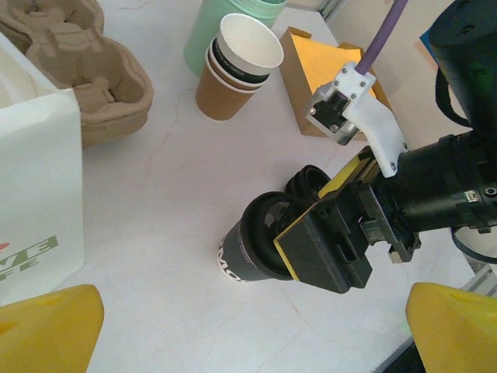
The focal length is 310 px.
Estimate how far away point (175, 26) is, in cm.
51.7
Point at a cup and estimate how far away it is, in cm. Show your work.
Pixel: (249, 46)
Edge pixels: (223, 17), (268, 74)
Apparent size = √((268 - 223)² + (74 - 17)²) = 73 px
Actual size ≈ 8.5 cm
Distance = focal length × actual size / apparent size = 310 × 8.5 / 73 = 36.1 cm
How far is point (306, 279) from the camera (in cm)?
21.5
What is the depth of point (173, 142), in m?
0.418
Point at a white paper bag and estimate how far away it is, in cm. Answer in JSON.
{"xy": [42, 250], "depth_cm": 19.4}
